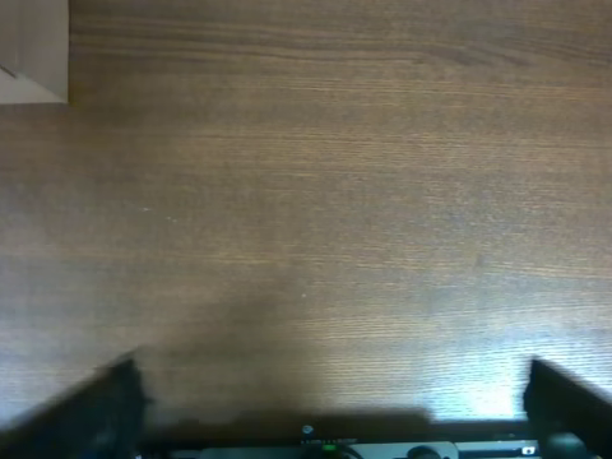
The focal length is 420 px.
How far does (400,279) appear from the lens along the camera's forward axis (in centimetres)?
34.8

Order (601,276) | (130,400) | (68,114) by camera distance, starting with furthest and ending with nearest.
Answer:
(68,114) > (601,276) > (130,400)

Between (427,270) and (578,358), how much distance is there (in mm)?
151

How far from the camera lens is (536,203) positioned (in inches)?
13.73

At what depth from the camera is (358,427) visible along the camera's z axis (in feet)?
1.11

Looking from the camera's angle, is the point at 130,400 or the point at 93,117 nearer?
the point at 130,400

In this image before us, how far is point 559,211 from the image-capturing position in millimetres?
348

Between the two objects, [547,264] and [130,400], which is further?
[547,264]

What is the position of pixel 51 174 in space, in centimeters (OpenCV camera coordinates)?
(-21.4, -4.7, 36.5)

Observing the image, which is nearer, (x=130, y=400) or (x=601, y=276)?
(x=130, y=400)

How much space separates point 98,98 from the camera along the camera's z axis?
37.0cm

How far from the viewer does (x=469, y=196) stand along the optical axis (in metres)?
0.35

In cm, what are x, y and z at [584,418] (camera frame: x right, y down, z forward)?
(4.8, 3.3, 6.7)

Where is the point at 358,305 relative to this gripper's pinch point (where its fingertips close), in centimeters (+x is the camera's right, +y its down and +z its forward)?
(3.8, 2.9, 25.3)

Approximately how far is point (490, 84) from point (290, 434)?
1.144 ft

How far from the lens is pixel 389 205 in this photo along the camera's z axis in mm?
353

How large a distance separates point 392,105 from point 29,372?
0.38 m

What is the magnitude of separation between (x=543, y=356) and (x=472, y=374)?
0.212ft

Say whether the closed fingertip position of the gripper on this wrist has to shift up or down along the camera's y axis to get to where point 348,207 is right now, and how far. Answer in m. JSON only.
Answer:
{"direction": "up", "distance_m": 0.054}

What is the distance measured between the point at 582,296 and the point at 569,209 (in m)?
0.08

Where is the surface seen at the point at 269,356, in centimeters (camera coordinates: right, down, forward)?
(-2.9, 10.5, 34.7)

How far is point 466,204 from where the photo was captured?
351 mm

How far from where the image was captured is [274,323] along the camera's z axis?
34.9 centimetres

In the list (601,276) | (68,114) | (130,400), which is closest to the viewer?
(130,400)

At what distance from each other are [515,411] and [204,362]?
264mm

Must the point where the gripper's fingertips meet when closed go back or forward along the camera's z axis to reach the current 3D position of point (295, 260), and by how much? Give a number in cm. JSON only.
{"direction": "forward", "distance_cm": 25.8}

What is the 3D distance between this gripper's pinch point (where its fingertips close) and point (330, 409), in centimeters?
27.2
